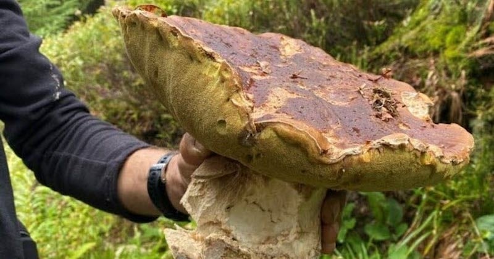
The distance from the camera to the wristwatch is 98 cm.
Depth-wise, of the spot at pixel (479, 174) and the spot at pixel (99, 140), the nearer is the spot at pixel (99, 140).
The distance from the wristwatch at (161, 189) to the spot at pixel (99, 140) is 14 cm.
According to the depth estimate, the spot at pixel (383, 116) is 75 cm from the camera.
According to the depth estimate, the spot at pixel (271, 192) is 76 cm from the camera.
